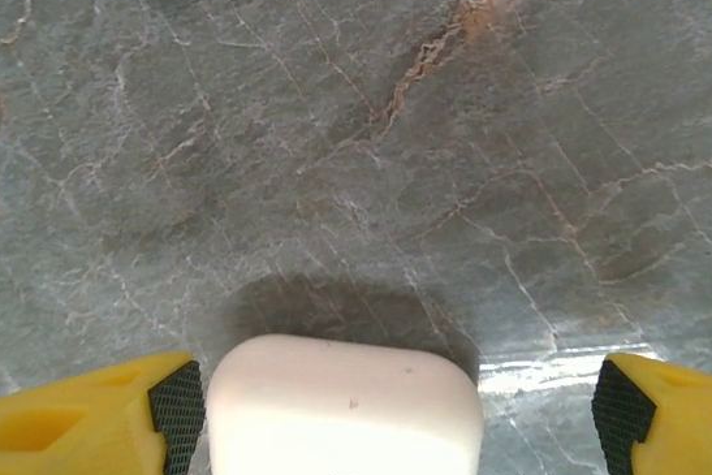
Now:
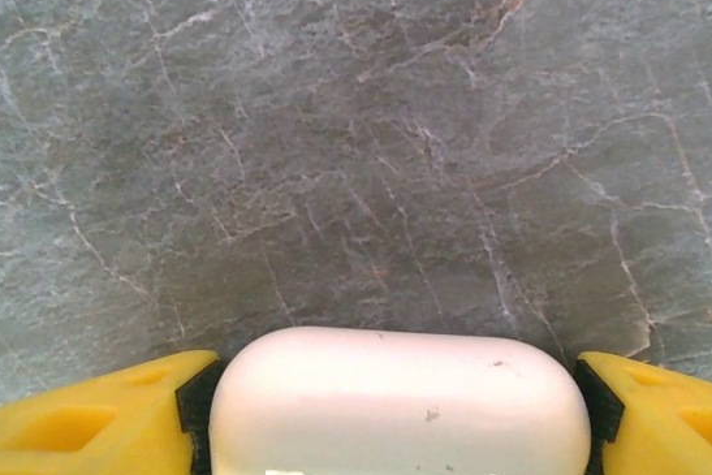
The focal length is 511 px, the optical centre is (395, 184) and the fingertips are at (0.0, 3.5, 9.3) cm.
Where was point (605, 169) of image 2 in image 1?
[491, 216]
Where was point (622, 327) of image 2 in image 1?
[532, 336]
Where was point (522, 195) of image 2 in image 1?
[431, 242]
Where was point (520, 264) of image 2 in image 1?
[439, 294]
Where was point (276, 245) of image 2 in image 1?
[260, 294]
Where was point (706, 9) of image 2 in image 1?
[544, 89]
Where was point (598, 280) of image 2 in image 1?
[503, 301]
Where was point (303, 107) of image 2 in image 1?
[263, 195]
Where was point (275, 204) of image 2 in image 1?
[255, 265]
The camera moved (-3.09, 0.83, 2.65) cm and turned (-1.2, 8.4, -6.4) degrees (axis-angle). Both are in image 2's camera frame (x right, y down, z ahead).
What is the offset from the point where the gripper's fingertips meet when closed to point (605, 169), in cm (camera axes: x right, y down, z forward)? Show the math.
In image 1: (491, 216)
Lens distortion: small
With the camera's turn undone = (491, 216) rotated by (1.2, -8.4, 6.4) degrees = (412, 211)
Parallax in x = 412 - 605 = -193 px
Pixels from centre = 412 - 395 = 17 px
Depth = (focal length * move right - pixels from centre * move ahead) / parallax = (511 * (-3.09) - 17 * 2.65) / (-193) = (-1578.99 - 45.05) / (-193) = -1624.04 / (-193) = 8.4 cm
Right of the camera = (x - centre x) * depth / focal length = (605 - 395) * 8.4 / 511 = 3.5 cm
Down from the camera = (y - centre y) * depth / focal length = (169 - 184) * 8.4 / 511 = -0.2 cm
From the fingertips = (right, down, depth) - fingertips = (3.5, -0.2, 8.4) - (0.0, 3.5, 9.3) = (3.5, -3.7, -0.9) cm
Between the fingers? no
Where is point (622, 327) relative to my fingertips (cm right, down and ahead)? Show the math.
In image 1: (532, 336)
Lens distortion: small
With the camera's turn undone = (532, 336) rotated by (1.2, -8.4, 6.4) degrees = (437, 330)
Parallax in x = 437 - 622 = -185 px
Pixels from centre = 437 - 395 = 42 px
Depth = (focal length * move right - pixels from centre * move ahead) / parallax = (511 * (-3.09) - 42 * 2.65) / (-185) = (-1578.99 - 111.3) / (-185) = -1690.29 / (-185) = 9.1 cm
Right of the camera = (x - centre x) * depth / focal length = (622 - 395) * 9.1 / 511 = 4.0 cm
Down from the camera = (y - centre y) * depth / focal length = (327 - 184) * 9.1 / 511 = 2.5 cm
From the fingertips = (right, down, depth) - fingertips = (4.0, 2.5, 9.1) - (0.0, 3.5, 9.3) = (4.0, -1.0, -0.2) cm
Between the fingers? maybe
